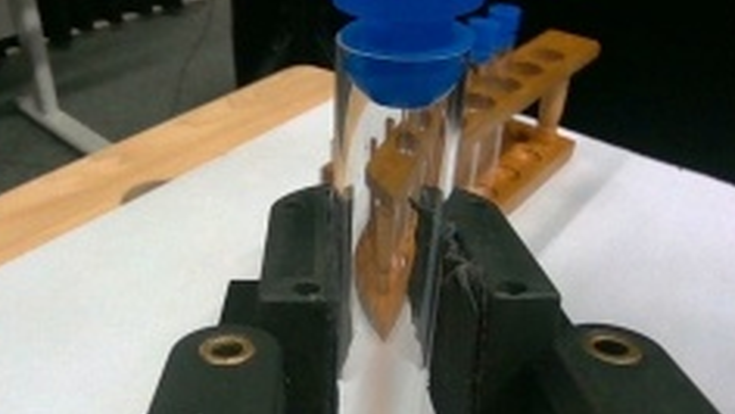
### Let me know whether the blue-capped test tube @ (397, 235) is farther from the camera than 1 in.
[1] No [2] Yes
[2] Yes

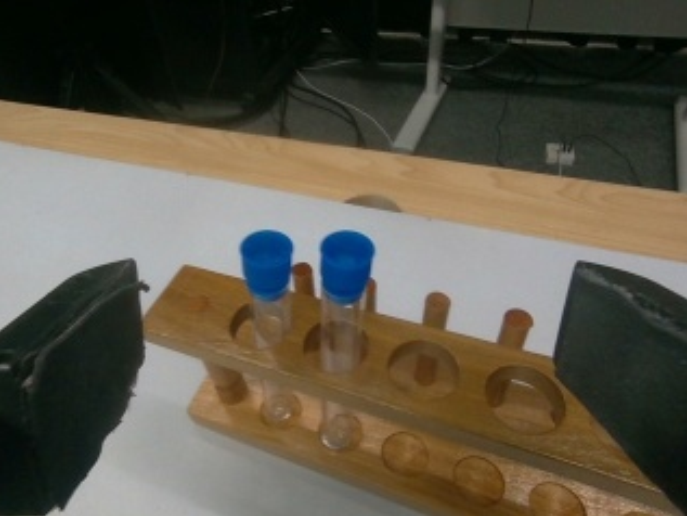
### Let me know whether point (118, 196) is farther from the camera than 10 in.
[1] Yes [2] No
[1] Yes

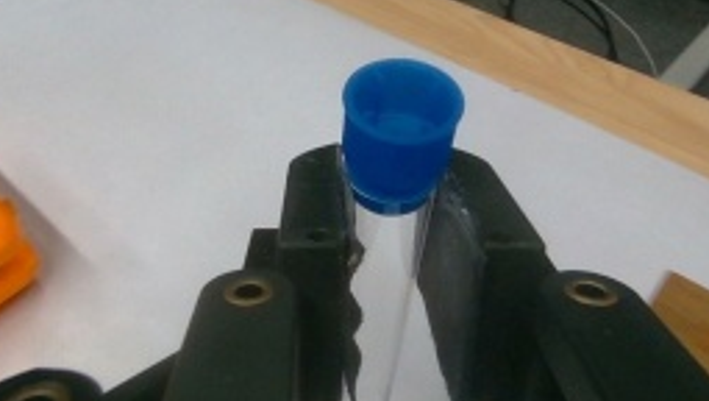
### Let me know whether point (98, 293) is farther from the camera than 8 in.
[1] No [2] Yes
[2] Yes

